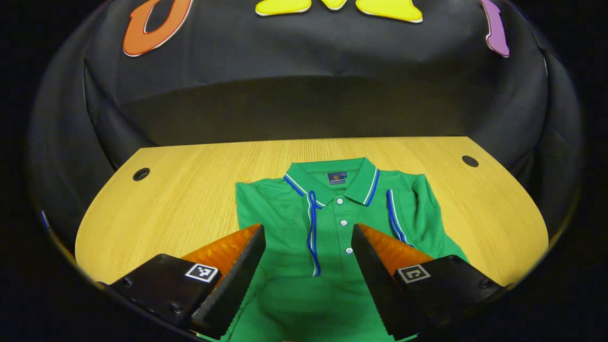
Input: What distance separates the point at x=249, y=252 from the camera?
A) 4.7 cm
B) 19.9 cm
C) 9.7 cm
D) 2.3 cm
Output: C
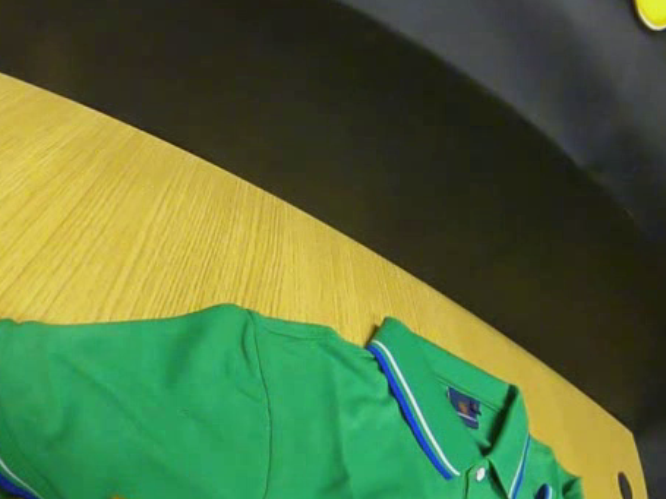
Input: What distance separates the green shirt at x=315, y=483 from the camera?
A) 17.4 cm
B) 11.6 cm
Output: A
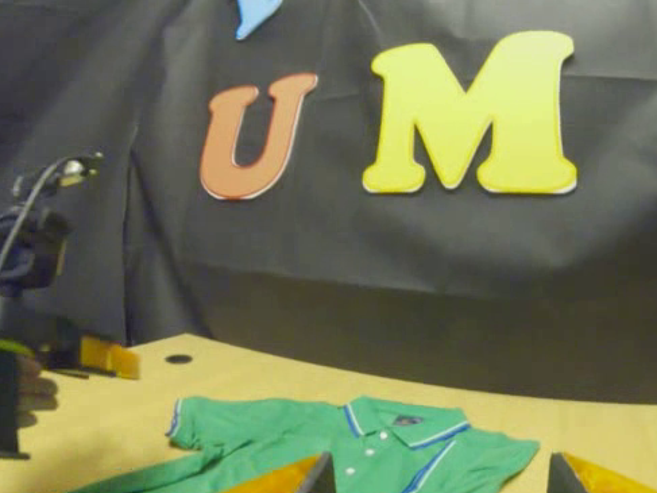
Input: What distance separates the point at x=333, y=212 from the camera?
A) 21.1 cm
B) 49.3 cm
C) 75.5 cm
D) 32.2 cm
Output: C
